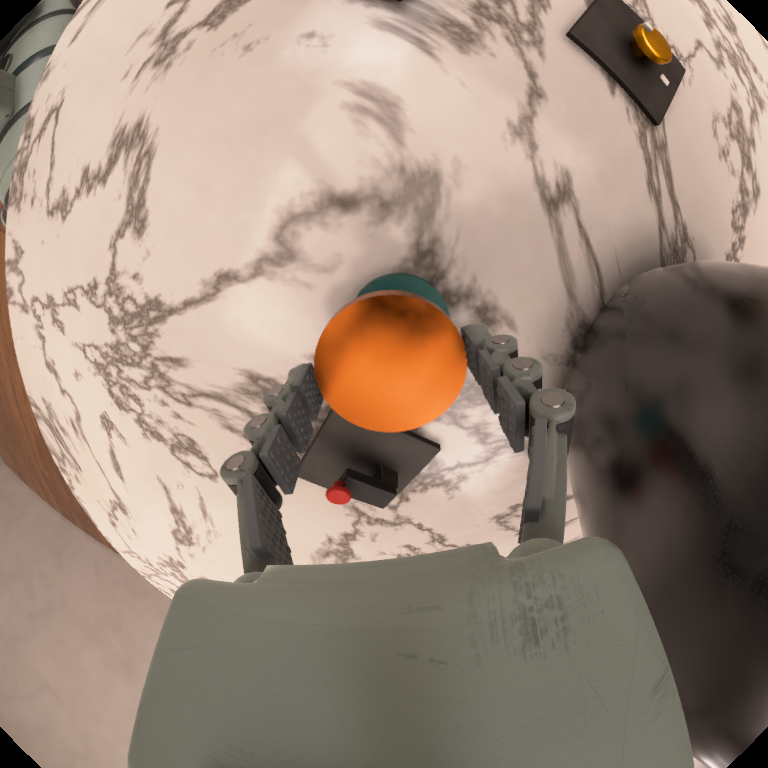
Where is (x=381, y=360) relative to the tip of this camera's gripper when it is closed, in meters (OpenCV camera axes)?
(-0.004, -0.008, 0.007)

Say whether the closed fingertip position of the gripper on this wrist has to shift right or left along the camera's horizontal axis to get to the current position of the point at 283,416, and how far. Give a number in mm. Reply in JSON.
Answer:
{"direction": "left", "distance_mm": 44}

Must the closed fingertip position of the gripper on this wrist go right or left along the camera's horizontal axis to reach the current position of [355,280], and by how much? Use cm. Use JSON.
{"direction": "left", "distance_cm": 2.1}

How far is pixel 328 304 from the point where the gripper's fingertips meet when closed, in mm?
83

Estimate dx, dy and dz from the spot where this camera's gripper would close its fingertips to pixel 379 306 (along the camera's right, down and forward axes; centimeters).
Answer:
(-0.5, -3.2, -0.7)

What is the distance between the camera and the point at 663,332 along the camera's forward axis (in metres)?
0.118

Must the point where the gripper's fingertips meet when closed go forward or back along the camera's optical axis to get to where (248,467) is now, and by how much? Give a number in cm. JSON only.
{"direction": "back", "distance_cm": 5.5}

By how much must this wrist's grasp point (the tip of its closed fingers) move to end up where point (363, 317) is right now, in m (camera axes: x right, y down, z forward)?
(-0.013, -0.028, -0.005)

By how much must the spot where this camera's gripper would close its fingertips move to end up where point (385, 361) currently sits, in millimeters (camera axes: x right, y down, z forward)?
(-2, -7, 7)

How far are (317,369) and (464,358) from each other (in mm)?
76

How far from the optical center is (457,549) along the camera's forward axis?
0.046m

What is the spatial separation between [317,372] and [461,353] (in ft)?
0.246

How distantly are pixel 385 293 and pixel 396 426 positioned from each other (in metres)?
0.076

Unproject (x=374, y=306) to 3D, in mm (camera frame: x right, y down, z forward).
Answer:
(-4, -36, 142)

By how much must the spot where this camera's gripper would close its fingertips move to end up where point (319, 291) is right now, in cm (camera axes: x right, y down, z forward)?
(-4.6, -5.8, 4.8)

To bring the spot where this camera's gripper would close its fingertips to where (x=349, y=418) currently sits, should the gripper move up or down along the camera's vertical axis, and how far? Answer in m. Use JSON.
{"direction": "down", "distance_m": 0.024}

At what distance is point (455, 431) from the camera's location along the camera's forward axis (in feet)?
0.853

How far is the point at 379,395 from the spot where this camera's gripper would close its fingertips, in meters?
0.020

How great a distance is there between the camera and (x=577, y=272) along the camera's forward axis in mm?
187

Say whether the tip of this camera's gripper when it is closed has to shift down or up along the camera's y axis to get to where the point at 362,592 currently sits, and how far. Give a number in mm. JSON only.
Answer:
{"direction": "down", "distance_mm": 35}
